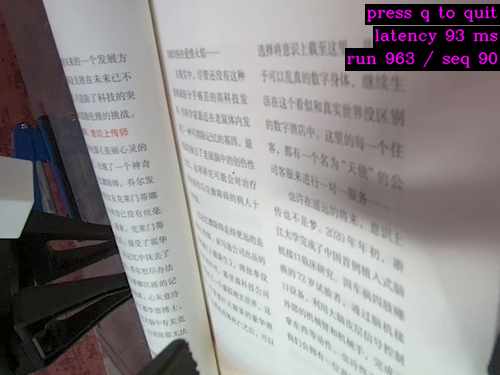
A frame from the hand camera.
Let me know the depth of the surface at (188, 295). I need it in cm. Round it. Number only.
23
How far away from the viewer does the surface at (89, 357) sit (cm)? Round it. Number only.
72
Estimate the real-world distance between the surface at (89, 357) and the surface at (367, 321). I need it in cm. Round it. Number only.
71
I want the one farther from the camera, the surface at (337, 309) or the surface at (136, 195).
surface at (136, 195)
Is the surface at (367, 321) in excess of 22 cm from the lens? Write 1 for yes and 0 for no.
0
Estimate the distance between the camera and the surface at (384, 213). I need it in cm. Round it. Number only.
10
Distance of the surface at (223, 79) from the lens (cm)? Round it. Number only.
15
